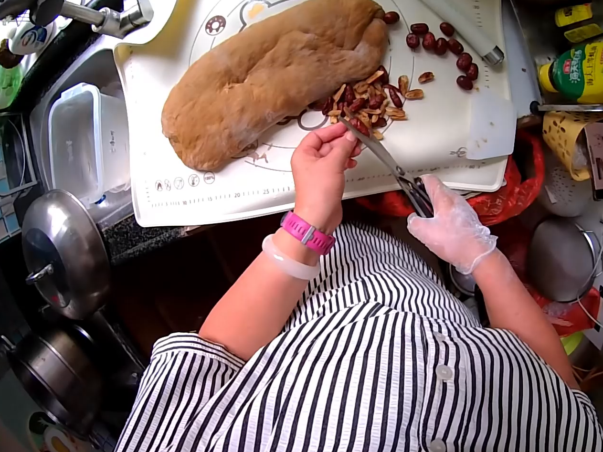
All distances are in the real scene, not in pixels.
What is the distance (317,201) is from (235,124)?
17.4 cm

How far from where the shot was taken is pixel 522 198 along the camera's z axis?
46.3 cm

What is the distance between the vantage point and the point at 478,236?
0.293 meters

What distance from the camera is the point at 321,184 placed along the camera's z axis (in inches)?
12.36

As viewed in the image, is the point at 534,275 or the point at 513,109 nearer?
the point at 513,109

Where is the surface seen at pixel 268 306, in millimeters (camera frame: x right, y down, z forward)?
(-38, 88, 316)

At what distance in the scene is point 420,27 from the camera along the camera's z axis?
0.335 meters

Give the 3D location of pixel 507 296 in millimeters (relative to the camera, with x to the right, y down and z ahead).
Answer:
(228, 81, 262)

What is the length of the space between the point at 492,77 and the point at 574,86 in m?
0.139

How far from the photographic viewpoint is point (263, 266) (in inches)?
12.65

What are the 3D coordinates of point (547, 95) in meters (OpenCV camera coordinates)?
(0.386, -0.220, 0.313)

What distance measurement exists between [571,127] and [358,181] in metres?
0.355

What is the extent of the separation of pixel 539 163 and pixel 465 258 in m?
0.327

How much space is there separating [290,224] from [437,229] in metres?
0.168

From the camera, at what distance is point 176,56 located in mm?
403

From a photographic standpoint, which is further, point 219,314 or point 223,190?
point 223,190

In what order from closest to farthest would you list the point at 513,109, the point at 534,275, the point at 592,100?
the point at 592,100, the point at 513,109, the point at 534,275

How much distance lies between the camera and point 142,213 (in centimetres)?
51.0

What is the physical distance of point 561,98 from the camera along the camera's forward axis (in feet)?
0.937

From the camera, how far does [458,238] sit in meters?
0.295

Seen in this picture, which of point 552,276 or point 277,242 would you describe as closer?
point 277,242

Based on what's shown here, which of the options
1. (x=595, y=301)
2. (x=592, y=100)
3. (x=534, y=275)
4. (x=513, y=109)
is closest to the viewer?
(x=592, y=100)

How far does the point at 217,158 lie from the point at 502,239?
914 millimetres
